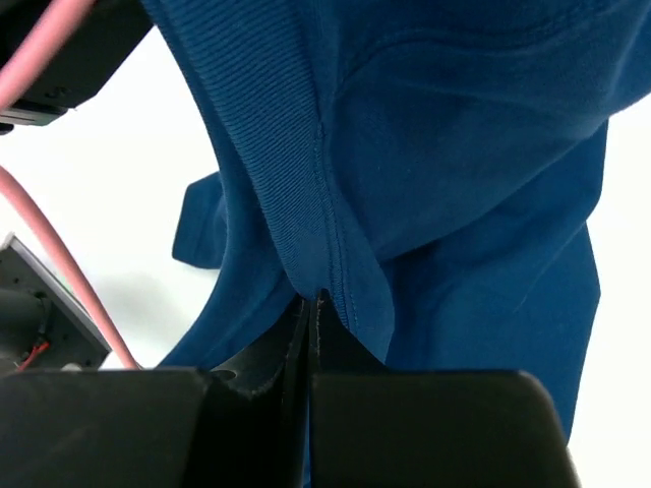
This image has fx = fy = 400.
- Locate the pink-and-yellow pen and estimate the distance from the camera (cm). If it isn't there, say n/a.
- n/a
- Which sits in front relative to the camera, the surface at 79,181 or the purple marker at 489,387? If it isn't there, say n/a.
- n/a
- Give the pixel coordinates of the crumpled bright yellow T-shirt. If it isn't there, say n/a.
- n/a
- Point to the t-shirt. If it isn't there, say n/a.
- 305,203
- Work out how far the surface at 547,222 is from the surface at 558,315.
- around 5.6cm
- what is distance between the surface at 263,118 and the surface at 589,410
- around 24.7cm
